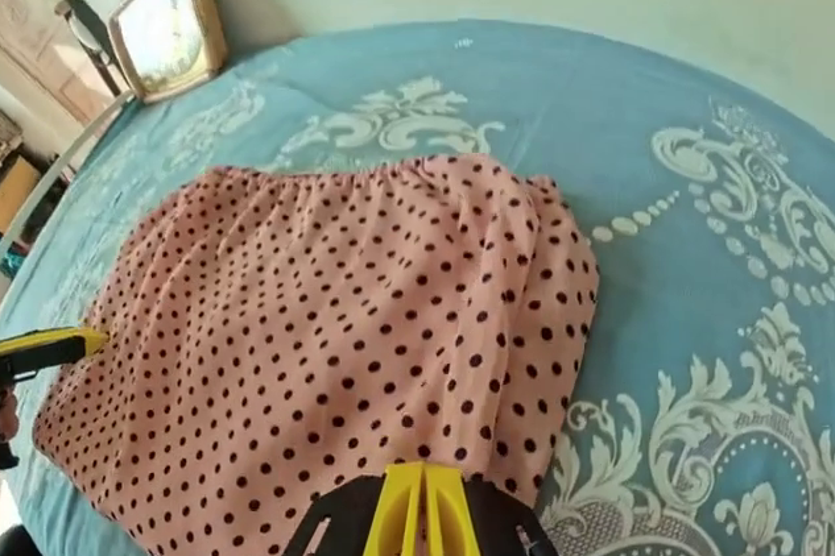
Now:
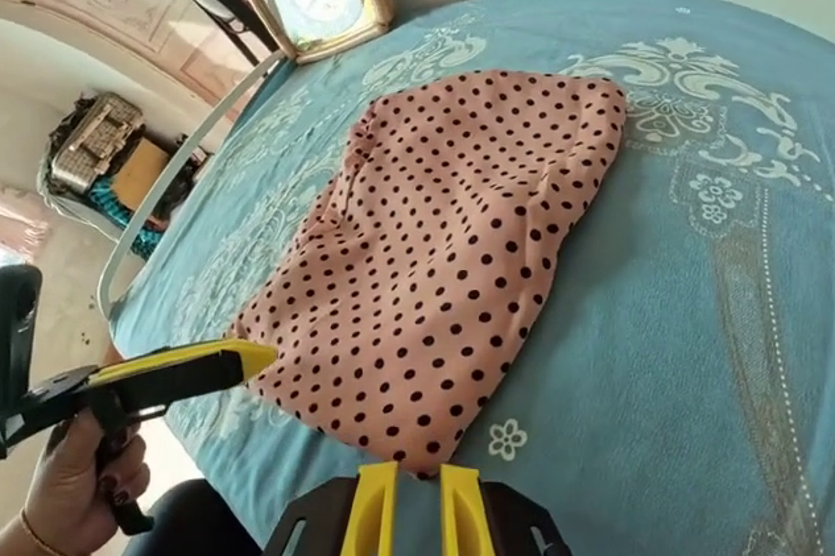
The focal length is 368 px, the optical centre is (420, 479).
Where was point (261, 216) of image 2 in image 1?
[69, 287]
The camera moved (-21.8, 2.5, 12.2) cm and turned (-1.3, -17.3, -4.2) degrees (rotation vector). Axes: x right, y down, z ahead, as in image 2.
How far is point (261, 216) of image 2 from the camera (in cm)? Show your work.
In image 1: (69, 287)
Lens distortion: too large to triangulate
Depth by eye ≈ 51.8 cm
